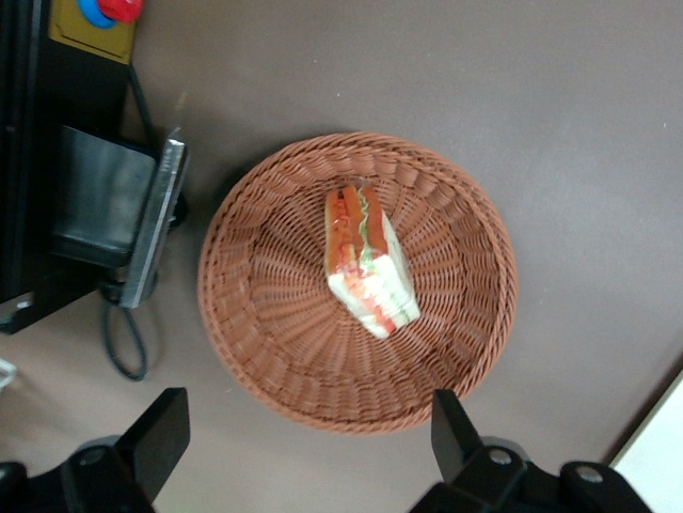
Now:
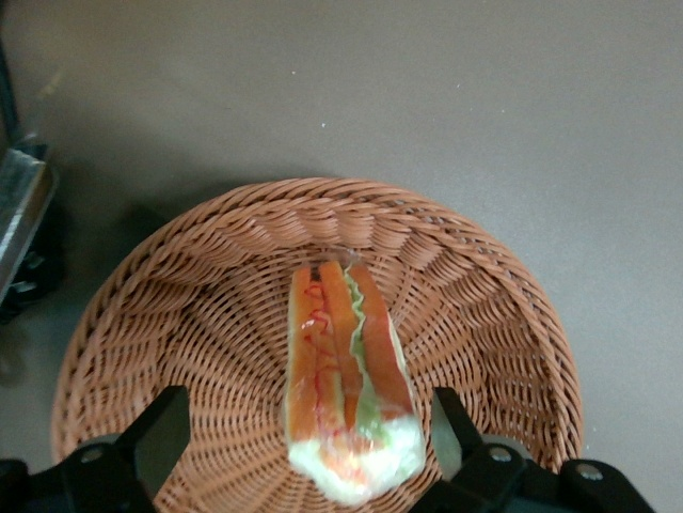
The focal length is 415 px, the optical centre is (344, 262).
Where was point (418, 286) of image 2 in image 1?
[410, 198]
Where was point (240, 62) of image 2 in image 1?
[279, 58]
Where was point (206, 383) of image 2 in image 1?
[280, 270]
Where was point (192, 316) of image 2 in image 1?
[267, 229]
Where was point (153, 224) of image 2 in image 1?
[236, 173]
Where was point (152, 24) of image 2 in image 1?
[221, 40]
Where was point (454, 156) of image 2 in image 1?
[430, 105]
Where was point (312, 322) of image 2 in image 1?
[338, 220]
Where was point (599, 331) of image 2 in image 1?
[544, 220]
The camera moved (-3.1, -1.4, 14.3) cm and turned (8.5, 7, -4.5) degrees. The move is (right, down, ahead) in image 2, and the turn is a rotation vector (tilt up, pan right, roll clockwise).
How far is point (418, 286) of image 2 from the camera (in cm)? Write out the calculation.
Match in image 1: (410, 198)
Lens distortion: small
Without the rotation = (410, 198) rotated by (-8.5, -7, 4.5) degrees = (361, 264)
Parallax in x = 361 - 418 = -57 px
Pixels from centre = 361 - 344 = 17 px
Depth = (focal length × move right - pixels from centre × move ahead) / parallax = (415 × (-3.1) - 17 × 14.3) / (-57) = (-1286.5 - 243.1) / (-57) = -1529.6 / (-57) = 26.8 cm
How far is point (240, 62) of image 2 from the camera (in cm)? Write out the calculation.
Match in image 1: (279, 58)
Lens distortion: small
Without the rotation = (279, 58) rotated by (-8.5, -7, 4.5) degrees = (245, 120)
Parallax in y = 120 - 62 = 58 px
Pixels from centre = 120 - 262 = -142 px
Depth = (focal length × move down - pixels from centre × move ahead) / parallax = (415 × (-1.4) - (-142) × 14.3) / 58 = (-581 - (-2030.6)) / 58 = 1449.6 / 58 = 25.0 cm
